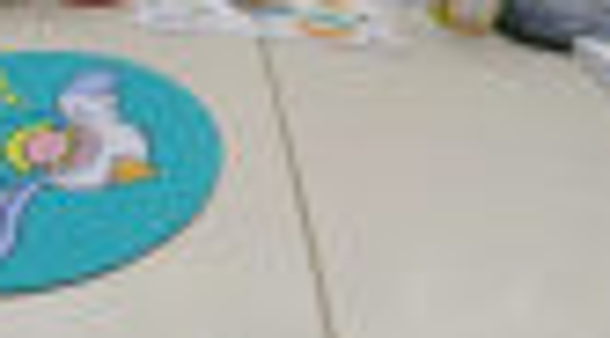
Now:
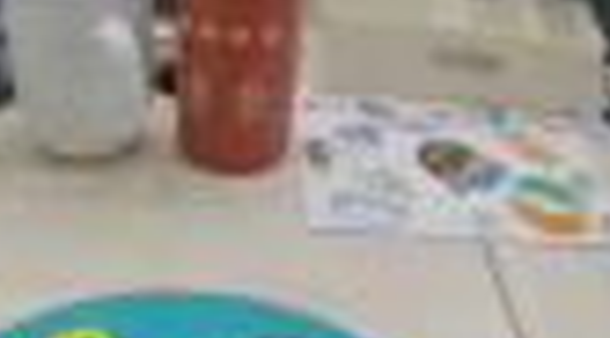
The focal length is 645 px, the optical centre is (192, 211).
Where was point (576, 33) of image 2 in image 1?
out of view
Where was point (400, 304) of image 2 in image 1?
[188, 61]
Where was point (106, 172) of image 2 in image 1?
[9, 8]
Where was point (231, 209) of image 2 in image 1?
[87, 20]
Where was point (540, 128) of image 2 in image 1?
out of view
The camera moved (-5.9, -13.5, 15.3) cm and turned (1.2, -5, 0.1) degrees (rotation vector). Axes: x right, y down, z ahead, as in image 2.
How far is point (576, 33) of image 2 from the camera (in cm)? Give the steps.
Same point in image 1: out of view, so can't triangulate
Depth by eye ≈ 40.5 cm
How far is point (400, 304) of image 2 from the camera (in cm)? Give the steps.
Same point in image 1: (188, 61)
Lens distortion: too large to triangulate
Depth by eye ≈ 27.8 cm
